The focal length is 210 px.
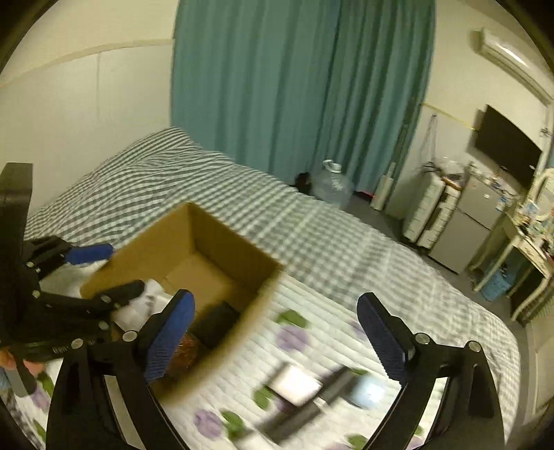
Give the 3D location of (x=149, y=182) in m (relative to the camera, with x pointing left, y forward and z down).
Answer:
(0.310, 0.450, -0.121)

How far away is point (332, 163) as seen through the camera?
1.495 meters

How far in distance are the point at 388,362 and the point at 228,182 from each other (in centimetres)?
51.8

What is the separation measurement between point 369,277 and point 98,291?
16.84 inches

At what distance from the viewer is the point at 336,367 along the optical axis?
255 millimetres

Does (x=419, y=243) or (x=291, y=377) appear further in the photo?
(x=419, y=243)

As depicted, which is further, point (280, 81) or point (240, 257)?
point (280, 81)

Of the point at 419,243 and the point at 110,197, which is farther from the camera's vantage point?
the point at 419,243

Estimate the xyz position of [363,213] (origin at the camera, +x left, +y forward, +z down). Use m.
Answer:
(-0.832, 1.909, -0.176)

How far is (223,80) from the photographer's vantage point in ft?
3.073

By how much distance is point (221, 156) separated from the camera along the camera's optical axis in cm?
67.1

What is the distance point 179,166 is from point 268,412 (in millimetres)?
625

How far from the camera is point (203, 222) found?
30.6cm

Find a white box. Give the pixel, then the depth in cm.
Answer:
(294,384), 22.6 cm

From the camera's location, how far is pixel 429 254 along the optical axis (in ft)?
4.778

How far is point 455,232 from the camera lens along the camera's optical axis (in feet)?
4.070

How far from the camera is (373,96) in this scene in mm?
1539

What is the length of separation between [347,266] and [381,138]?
187.9 centimetres
